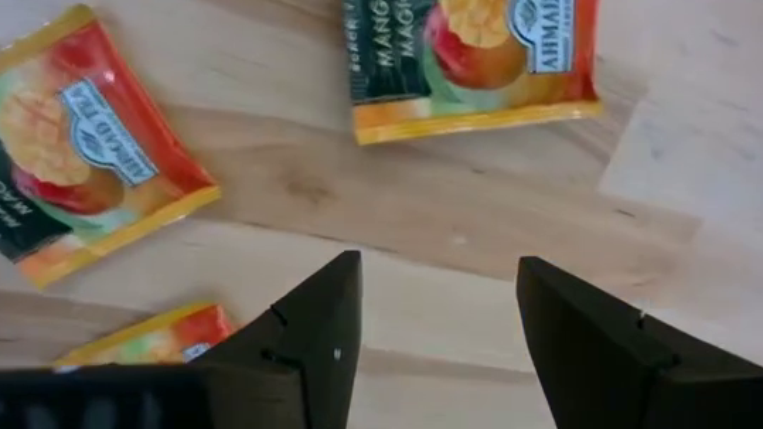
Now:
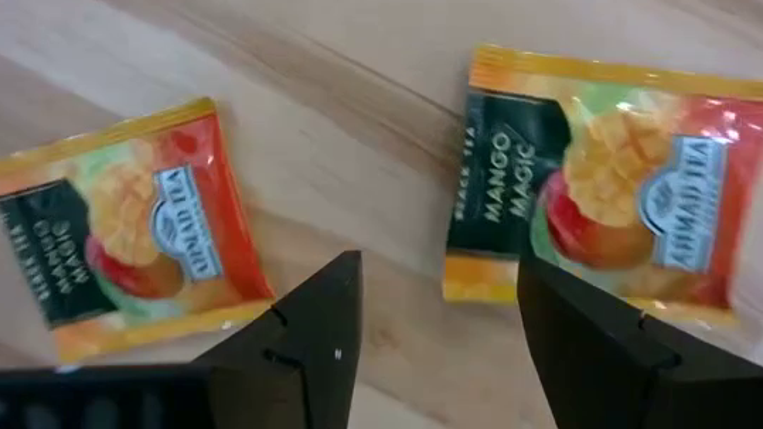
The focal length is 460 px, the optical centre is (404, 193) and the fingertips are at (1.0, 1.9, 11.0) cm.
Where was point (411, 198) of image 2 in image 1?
[307, 61]
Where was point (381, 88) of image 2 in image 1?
out of view
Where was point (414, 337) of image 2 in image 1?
[345, 187]
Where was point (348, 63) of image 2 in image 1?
out of view
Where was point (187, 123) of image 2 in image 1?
[71, 37]
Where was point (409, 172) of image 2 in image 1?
[299, 36]
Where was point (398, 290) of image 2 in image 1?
[319, 150]
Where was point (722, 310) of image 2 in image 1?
[591, 101]
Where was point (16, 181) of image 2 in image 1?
out of view
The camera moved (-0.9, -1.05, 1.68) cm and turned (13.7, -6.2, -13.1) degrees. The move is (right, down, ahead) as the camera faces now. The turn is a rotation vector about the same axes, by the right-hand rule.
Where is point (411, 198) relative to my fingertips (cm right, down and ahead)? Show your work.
Match in image 1: (307, 61)
Lens distortion: small
Corrected for the turn = (307, 61) rotated by (-13.7, 6.2, 13.1) degrees = (379, 163)
Shift in y = 163 - 198 = -35 px
Pixels from centre = 163 - 193 = -30 px
Depth = (focal length · move down - pixels from centre · move ahead) / shift = (460 · (-1.05) - (-30) · 1.68) / (-35) = (-483 - (-50.4)) / (-35) = -432.6 / (-35) = 12.4 cm
Right of the camera = (x - centre x) · depth / focal length = (411 - 404) · 12.4 / 460 = 0.2 cm
Down from the camera = (y - centre y) · depth / focal length = (198 - 193) · 12.4 / 460 = 0.1 cm
Offset = (right, down, depth) - fingertips = (0.2, 0.1, 12.4) - (1.0, 1.9, 11.0) = (-0.8, -1.8, 1.4) cm
Is that point where the fingertips would close? no
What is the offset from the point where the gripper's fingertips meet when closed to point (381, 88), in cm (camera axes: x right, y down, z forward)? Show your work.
Match in image 1: out of view, so can't triangulate
Depth by eye ≈ 12.2 cm
Right of the camera = (x - centre x) · depth / focal length = (381 - 404) · 12.2 / 460 = -0.6 cm
Down from the camera = (y - centre y) · depth / focal length = (88 - 193) · 12.2 / 460 = -2.8 cm
Offset = (right, down, depth) - fingertips = (-0.6, -2.8, 12.2) - (1.0, 1.9, 11.0) = (-1.6, -4.7, 1.2) cm
Is that point where the fingertips would close? no
